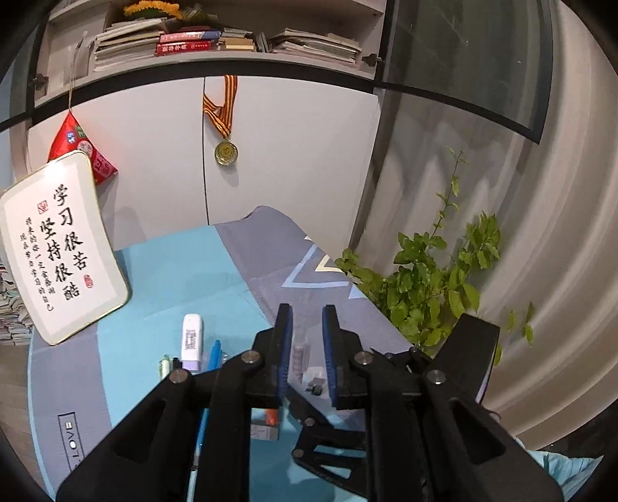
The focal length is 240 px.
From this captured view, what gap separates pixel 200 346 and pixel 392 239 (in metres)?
0.82

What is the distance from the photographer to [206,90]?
409mm

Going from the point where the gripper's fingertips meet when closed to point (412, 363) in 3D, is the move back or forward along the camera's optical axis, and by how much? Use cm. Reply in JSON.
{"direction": "forward", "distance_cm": 5.5}

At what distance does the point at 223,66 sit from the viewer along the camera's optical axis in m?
0.40

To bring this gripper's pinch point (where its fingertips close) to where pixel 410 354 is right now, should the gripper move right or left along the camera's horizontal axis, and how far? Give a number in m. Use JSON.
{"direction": "right", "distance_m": 0.095}

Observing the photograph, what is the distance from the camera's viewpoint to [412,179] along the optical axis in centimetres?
74.2

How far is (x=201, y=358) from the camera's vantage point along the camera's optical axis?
238 mm

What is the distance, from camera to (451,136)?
1.747ft

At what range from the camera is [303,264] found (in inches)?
15.81

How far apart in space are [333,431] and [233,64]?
667mm

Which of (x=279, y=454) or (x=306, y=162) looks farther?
(x=306, y=162)

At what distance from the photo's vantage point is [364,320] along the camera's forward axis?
327mm

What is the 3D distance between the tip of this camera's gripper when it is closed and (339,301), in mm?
228

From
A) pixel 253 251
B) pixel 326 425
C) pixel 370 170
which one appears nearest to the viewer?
pixel 326 425

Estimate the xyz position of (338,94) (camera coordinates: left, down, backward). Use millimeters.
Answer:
(-81, -448, -560)

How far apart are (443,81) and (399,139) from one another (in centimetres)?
29.2

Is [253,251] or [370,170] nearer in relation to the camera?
[253,251]

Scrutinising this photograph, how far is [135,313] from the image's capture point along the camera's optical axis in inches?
10.42

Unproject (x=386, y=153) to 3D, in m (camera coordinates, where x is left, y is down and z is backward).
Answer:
(-0.276, -0.357, -0.773)

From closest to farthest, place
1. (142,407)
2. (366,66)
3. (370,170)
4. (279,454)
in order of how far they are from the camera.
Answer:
(142,407)
(279,454)
(366,66)
(370,170)

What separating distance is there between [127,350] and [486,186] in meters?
0.81

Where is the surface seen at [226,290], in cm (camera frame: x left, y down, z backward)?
(12.5, 5.7, -33.5)

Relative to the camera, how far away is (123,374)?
0.19m

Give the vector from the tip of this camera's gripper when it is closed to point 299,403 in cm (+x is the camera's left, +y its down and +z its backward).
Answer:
(0.8, 8.0, -2.3)

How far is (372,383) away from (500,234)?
68.8cm

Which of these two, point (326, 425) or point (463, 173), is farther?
point (463, 173)

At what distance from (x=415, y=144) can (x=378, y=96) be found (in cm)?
20.1
